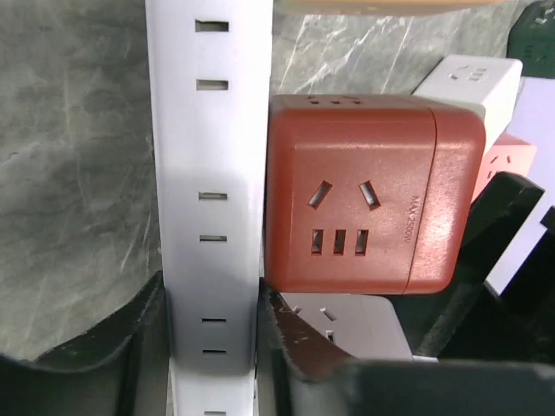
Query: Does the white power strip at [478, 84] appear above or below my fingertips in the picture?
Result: above
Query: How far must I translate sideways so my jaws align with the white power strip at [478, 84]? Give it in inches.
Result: right: 7.4
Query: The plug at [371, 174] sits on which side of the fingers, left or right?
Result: right
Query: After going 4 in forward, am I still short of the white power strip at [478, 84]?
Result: yes
